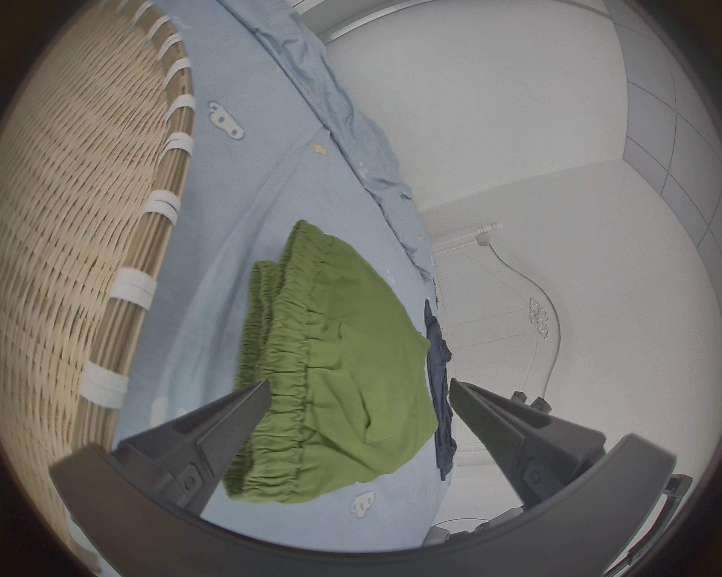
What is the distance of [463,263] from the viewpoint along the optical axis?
1189 mm

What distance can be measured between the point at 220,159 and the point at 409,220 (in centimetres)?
62.3

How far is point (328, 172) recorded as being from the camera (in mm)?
307

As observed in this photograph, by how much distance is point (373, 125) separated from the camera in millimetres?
545

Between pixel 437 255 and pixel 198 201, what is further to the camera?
pixel 437 255

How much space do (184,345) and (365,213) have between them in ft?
1.334

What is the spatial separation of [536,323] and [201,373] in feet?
4.021

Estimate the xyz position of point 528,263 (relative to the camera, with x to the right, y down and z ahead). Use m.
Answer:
(1.026, -0.159, 0.955)

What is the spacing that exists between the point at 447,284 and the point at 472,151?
3.620 ft

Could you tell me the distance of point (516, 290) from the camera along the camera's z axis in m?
0.925

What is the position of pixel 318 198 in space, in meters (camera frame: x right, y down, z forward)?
(-0.059, -0.128, 0.257)

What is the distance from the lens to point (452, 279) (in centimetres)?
118.3

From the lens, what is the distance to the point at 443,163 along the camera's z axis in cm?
132.1

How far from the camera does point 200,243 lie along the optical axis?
10.4cm

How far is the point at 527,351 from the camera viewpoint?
75.6 cm

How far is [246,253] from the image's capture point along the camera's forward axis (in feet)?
0.449

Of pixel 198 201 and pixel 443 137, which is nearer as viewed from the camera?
pixel 198 201

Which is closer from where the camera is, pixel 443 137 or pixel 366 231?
pixel 366 231

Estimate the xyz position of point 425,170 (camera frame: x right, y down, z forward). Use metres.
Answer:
(0.524, -0.963, 1.392)

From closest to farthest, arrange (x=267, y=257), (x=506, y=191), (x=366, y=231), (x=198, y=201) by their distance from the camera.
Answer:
1. (x=198, y=201)
2. (x=267, y=257)
3. (x=366, y=231)
4. (x=506, y=191)

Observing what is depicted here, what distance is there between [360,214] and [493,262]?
42.78 inches

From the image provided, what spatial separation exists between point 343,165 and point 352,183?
0.149 feet

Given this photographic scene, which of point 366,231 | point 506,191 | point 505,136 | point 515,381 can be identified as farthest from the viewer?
point 506,191
